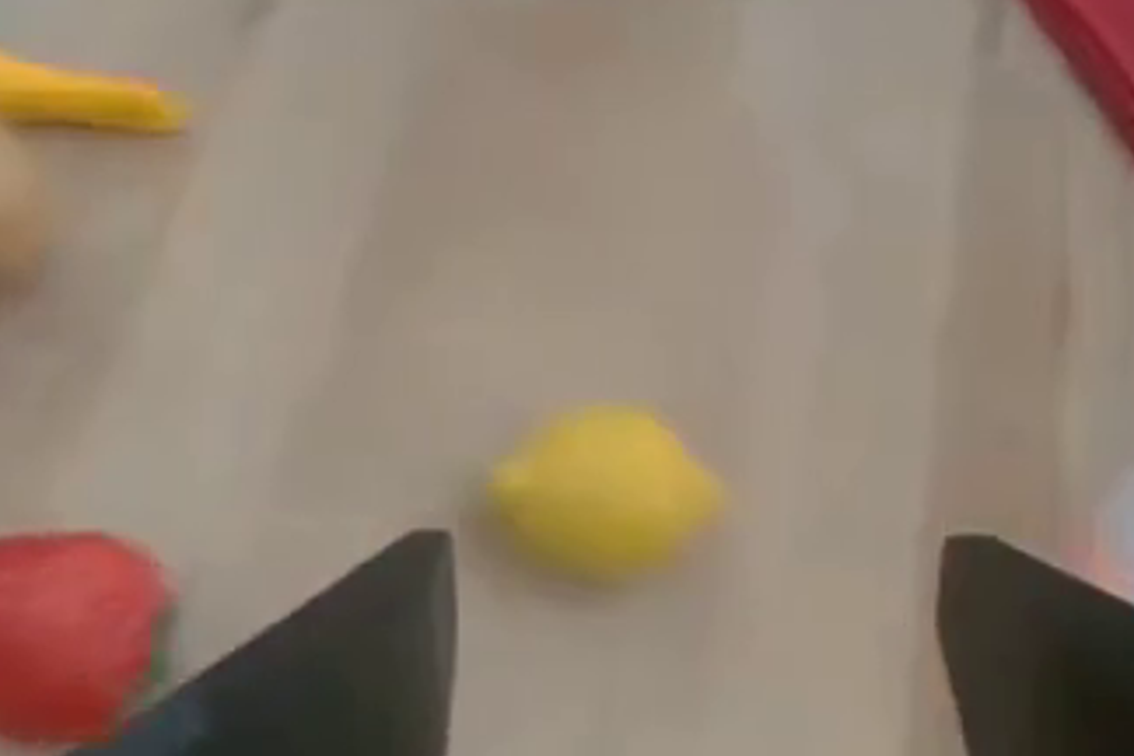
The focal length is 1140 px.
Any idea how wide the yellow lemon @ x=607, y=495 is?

46mm

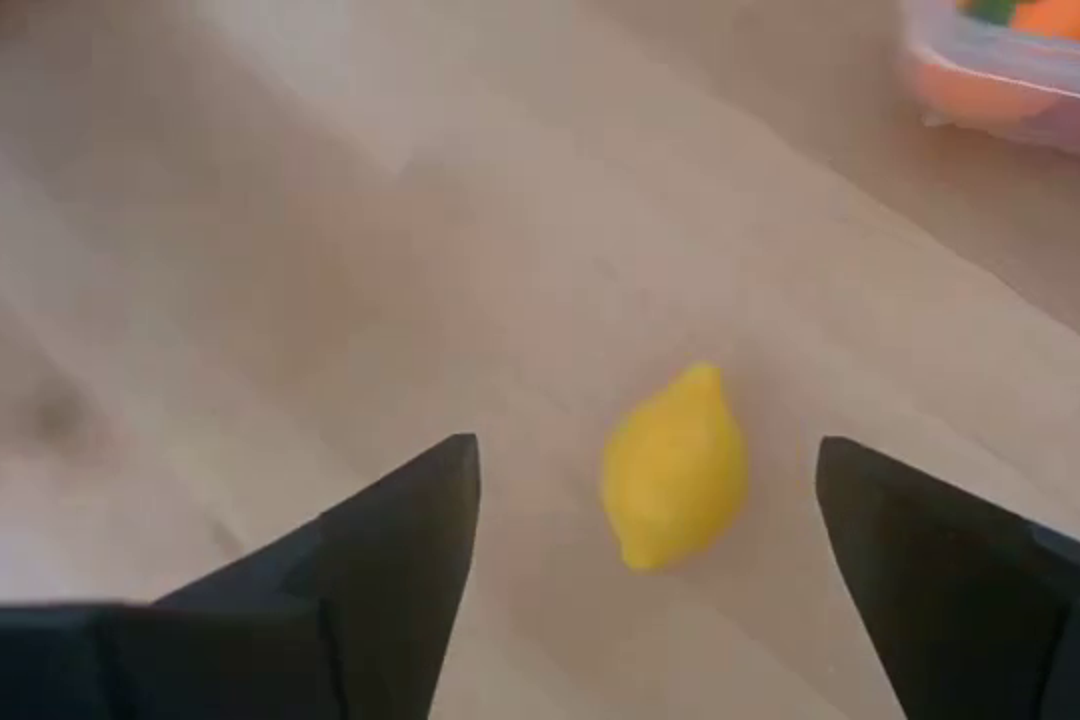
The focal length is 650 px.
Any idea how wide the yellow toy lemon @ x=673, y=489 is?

44mm

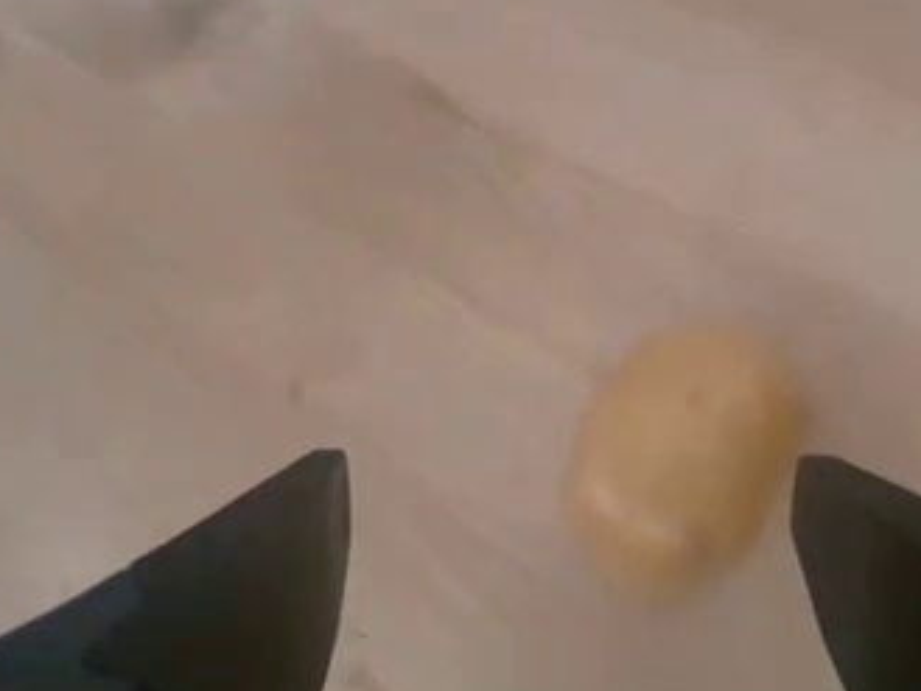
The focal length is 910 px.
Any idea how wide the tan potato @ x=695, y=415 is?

43mm

